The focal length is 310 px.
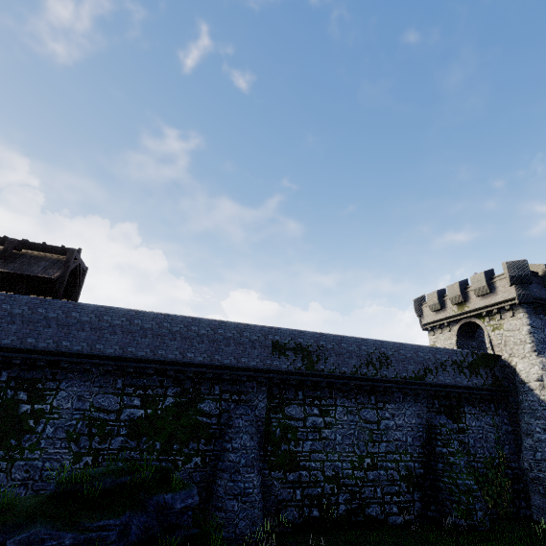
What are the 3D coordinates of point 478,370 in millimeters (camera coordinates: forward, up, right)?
(22167, -7221, 15058)

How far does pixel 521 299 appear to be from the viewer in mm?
22298

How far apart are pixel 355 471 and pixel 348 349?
6.91 metres

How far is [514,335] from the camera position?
893 inches

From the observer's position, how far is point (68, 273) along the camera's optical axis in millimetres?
17532

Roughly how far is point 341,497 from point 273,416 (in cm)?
576

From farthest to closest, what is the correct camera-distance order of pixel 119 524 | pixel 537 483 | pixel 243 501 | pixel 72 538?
pixel 537 483
pixel 243 501
pixel 119 524
pixel 72 538

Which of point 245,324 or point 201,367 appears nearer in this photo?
point 201,367

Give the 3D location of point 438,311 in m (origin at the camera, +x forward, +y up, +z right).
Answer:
(29.51, -3.79, 16.03)

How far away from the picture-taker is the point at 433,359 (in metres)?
21.4

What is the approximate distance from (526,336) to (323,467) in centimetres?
1739

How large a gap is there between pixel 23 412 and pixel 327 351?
15.9 meters

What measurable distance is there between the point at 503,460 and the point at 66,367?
90.4ft

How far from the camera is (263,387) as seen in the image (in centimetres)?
1782

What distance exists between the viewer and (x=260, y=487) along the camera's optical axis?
15064 millimetres

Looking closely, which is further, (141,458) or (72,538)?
(141,458)

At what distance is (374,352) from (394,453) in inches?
240

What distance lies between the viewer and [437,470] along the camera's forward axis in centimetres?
1844

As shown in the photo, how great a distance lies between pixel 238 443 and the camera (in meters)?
15.6

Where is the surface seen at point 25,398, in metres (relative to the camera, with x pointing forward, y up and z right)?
(14.52, -5.95, -11.64)

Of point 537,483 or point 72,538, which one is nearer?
point 72,538

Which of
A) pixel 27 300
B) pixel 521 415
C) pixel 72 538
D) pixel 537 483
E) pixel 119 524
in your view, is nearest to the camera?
pixel 72 538

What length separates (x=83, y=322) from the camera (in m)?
15.9
